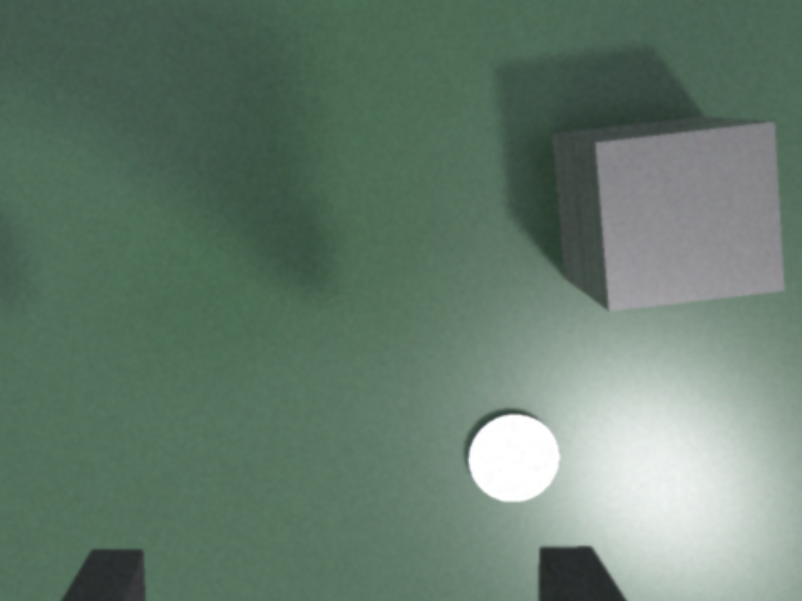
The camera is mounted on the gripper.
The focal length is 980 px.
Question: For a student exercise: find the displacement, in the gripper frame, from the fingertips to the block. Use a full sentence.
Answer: My fingers reach the block once I move 5.9 centimetres right, 4.7 centimetres up and 4.8 centimetres forward.

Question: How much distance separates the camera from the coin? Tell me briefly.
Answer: The camera depth at the coin is 20.9 centimetres.

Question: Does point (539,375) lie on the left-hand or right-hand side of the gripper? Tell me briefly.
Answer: To grasp point (539,375), the jaws have to slide right.

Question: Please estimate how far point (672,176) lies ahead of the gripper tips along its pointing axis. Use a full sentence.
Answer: The forward offset of point (672,176) from the gripper's fingertips along the gripper's pointing direction is 4.8 centimetres.

